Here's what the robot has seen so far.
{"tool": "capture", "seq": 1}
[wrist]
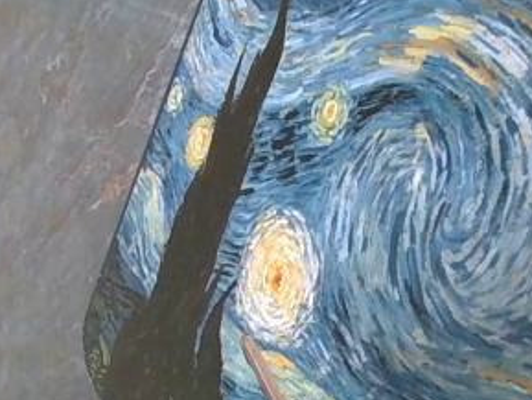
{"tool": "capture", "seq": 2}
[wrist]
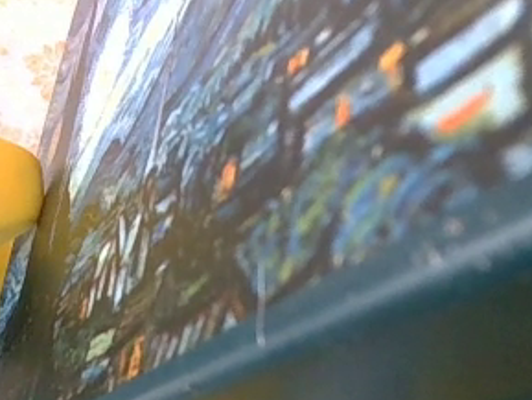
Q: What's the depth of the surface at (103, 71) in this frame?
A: 12.7 centimeters
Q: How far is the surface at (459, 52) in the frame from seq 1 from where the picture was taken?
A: 9.8 centimeters
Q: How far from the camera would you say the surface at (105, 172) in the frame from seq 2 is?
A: 10.4 centimeters
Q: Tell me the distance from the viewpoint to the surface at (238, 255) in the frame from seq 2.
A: 5.8 centimeters
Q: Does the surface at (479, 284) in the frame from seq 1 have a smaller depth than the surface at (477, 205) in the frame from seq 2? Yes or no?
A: No
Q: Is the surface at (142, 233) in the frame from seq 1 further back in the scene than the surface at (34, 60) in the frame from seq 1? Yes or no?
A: No
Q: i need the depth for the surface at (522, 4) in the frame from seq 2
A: 3.9 centimeters
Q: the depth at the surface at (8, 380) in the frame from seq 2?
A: 12.4 centimeters
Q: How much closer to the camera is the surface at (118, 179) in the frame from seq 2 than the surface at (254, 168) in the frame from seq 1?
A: 3.4 centimeters
